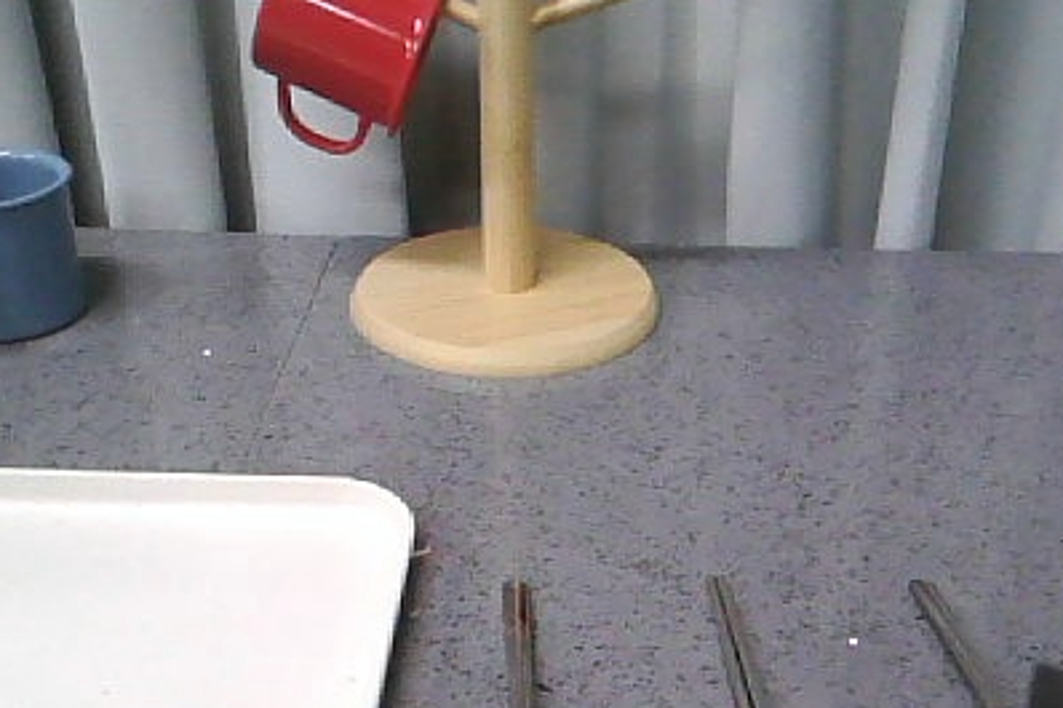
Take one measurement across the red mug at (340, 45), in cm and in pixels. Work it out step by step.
True span ≈ 7.0 cm
Edge pixels: (257, 13), (419, 76)
Span in the image = √((419 − 257)² + (76 − 13)²) = 174 px
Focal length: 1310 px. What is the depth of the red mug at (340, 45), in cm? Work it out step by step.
Depth = focal length × true span ÷ span in the image = 1310 × 7.0 ÷ 174 = 52.7 cm
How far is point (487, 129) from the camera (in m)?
0.60
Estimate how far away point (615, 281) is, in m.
0.65
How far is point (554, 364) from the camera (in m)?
0.59
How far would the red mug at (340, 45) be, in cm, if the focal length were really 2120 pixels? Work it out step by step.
Depth = focal length × true span ÷ span in the image = 2120 × 7.0 ÷ 174 = 85.3 cm
